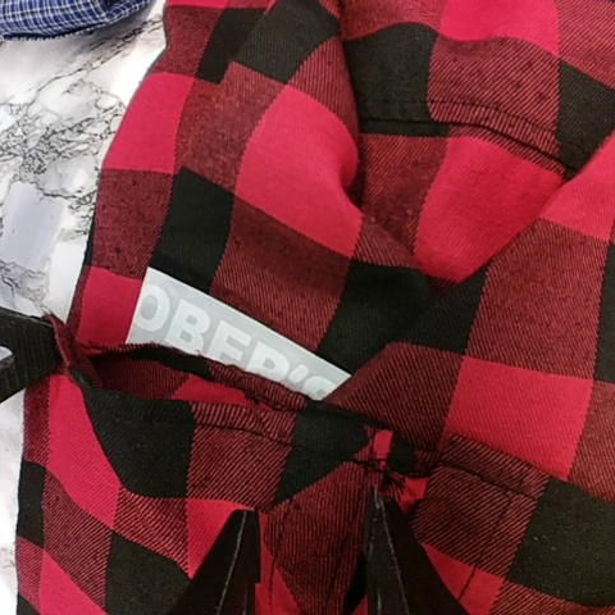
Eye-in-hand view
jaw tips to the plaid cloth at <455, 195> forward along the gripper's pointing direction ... 49 mm
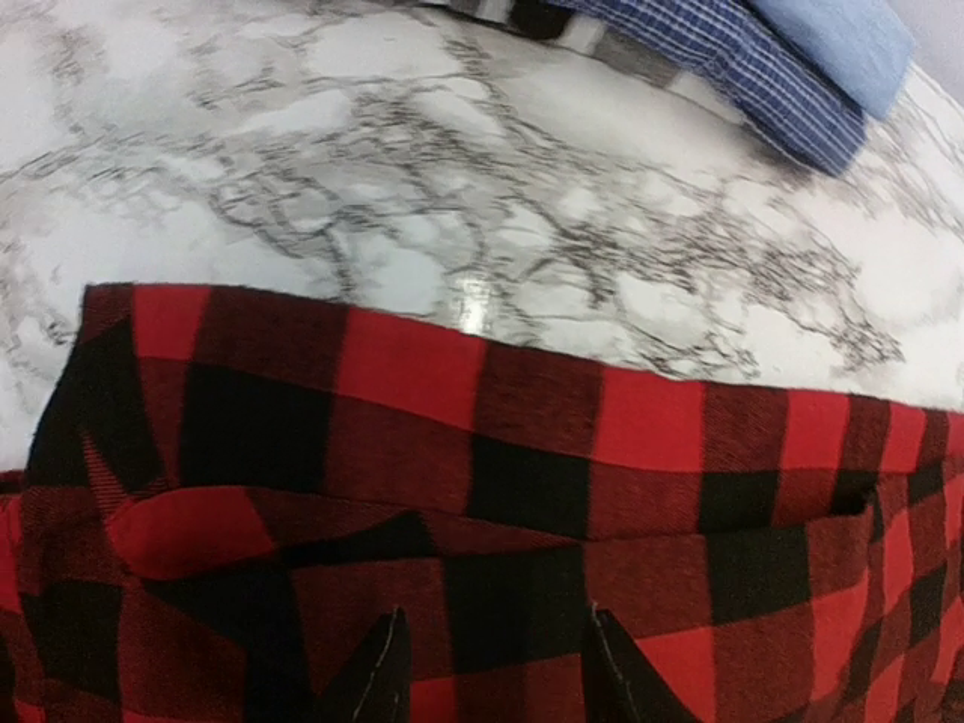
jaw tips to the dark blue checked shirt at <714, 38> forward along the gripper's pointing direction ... 120 mm
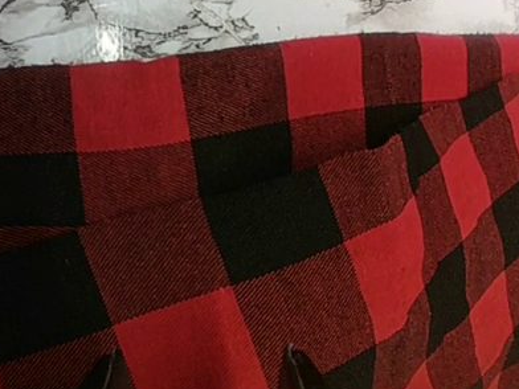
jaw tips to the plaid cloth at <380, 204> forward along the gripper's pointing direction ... 58 mm
